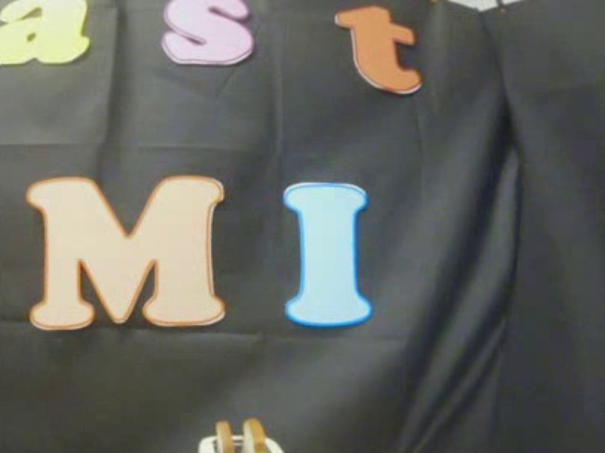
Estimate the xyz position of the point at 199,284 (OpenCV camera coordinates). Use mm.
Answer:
(-187, 120, 848)

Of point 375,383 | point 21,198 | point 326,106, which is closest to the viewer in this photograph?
point 21,198

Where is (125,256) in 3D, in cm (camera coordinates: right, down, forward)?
(-31.7, 5.7, 81.3)

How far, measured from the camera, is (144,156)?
0.861m

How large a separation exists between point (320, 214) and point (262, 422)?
1.530 ft

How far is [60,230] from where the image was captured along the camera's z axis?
782mm

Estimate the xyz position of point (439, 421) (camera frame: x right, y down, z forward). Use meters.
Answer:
(0.320, 0.435, 0.914)

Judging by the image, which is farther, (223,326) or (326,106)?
(326,106)

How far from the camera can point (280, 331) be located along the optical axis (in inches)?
34.42

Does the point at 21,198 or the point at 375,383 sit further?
the point at 375,383

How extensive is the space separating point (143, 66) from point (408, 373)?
0.877 meters

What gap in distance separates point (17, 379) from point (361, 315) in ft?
2.248

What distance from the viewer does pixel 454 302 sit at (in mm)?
984

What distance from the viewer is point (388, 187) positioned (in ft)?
3.281

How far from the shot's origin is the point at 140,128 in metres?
0.870

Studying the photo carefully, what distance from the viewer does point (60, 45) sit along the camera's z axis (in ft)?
2.748

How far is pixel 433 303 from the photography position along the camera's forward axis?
0.946 meters

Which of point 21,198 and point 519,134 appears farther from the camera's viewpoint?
point 519,134

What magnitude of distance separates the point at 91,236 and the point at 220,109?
0.386m

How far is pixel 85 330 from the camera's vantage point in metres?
0.772

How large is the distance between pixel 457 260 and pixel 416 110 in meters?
0.386

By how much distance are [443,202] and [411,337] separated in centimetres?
33.3

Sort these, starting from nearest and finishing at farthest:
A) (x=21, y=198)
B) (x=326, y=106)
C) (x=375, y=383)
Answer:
(x=21, y=198)
(x=375, y=383)
(x=326, y=106)
